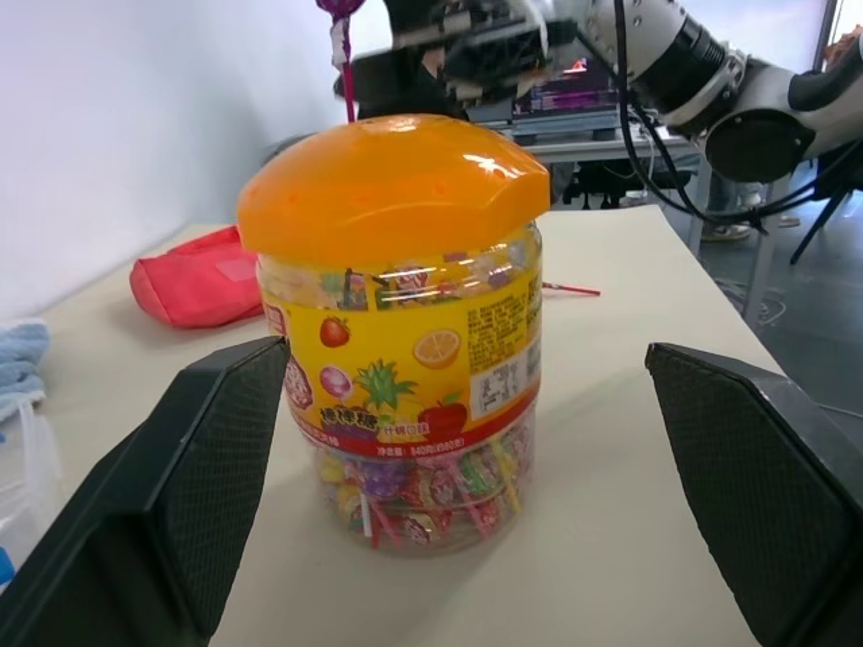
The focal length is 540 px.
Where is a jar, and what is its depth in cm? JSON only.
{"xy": [406, 339], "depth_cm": 18.4}
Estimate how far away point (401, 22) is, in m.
0.273
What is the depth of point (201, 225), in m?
0.832
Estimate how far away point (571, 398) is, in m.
0.329
